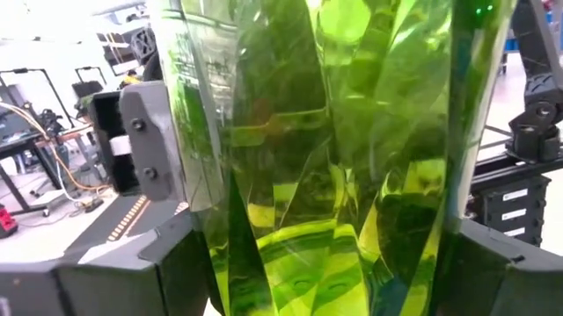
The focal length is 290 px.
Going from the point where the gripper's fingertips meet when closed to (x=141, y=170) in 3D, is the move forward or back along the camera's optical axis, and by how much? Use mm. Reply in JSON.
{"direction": "forward", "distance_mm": 30}

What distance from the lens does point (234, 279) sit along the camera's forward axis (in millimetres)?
79

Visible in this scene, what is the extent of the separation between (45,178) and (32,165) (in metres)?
0.234

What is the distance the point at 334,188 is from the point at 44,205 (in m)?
4.667

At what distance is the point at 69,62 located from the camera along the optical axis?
4.749 m

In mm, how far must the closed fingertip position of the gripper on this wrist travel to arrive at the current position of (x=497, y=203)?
572

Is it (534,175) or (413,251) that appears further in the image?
(534,175)

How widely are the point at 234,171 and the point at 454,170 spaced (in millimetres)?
54

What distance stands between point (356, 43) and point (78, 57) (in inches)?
242.42

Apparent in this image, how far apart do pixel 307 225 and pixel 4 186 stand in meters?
5.183

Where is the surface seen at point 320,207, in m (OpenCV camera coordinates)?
(0.009, 0.012, 0.072)

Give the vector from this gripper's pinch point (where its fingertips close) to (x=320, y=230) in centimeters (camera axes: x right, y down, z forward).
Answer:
(-0.1, -0.1, -3.6)

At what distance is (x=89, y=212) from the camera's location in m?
3.302

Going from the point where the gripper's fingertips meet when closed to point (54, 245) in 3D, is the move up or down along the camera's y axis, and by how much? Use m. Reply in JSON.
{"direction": "down", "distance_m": 0.802}

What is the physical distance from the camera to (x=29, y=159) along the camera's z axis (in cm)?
385.0

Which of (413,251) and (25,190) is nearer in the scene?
(413,251)

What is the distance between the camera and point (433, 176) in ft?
0.226

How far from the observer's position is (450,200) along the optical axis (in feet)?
0.232

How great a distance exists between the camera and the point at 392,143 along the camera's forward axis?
0.067 meters

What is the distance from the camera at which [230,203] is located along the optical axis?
0.073 metres

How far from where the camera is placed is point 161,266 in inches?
2.41

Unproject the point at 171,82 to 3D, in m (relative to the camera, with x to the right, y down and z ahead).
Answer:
(-0.027, -0.019, 0.068)

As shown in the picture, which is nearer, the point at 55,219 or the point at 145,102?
the point at 145,102

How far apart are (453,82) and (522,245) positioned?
0.040 meters

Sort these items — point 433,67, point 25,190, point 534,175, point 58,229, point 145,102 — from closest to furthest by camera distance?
point 433,67, point 145,102, point 534,175, point 58,229, point 25,190

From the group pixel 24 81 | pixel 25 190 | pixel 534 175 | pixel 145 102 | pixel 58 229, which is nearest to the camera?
pixel 145 102

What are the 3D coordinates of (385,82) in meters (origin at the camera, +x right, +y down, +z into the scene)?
(0.023, -0.017, 0.063)
